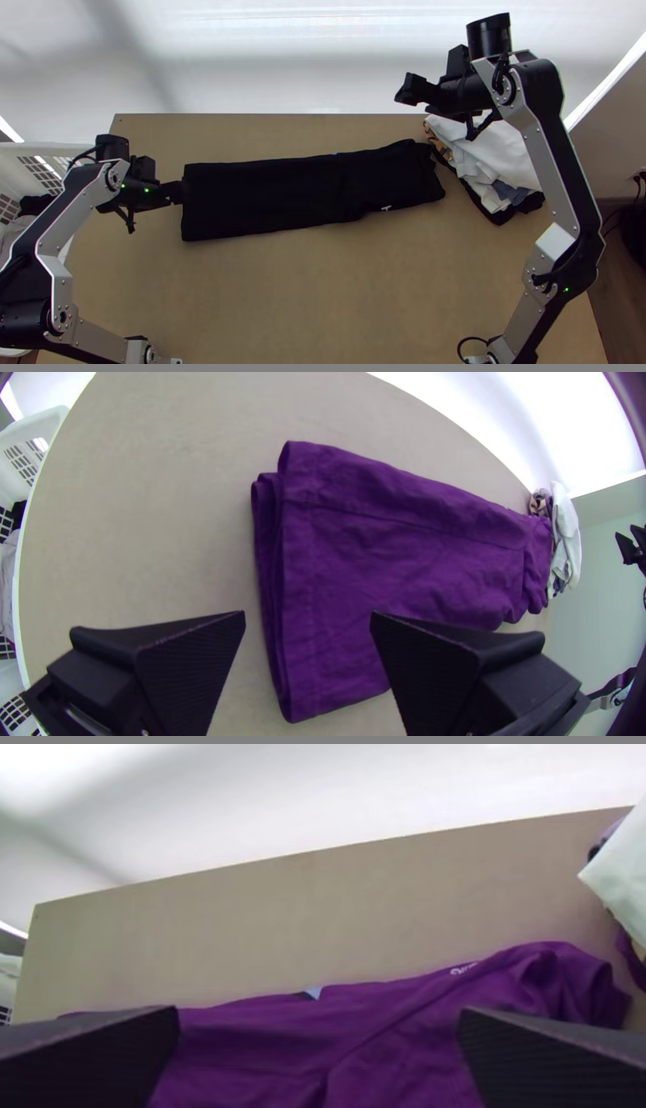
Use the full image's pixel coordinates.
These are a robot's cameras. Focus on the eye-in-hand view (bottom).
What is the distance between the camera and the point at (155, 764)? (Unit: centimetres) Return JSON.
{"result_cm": 48.2}

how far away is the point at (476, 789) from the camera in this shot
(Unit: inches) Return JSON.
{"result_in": 19.2}

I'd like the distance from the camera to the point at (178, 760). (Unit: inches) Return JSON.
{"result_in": 18.8}

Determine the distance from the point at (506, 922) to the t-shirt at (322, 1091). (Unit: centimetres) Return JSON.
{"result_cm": 21.1}

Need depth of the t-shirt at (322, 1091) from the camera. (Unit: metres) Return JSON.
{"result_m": 0.359}

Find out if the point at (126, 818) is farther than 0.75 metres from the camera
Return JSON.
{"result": false}

